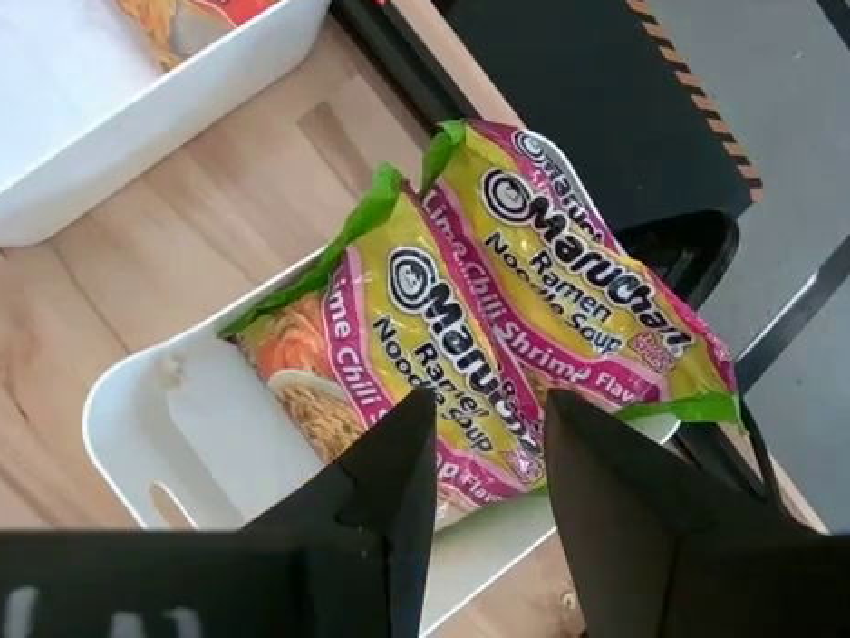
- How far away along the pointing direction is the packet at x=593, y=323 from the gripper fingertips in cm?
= 10.4
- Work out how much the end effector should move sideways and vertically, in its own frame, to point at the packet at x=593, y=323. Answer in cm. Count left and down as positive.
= (-4.8, 2.1)
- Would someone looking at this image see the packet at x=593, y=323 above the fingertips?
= yes
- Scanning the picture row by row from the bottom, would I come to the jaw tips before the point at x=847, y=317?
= yes
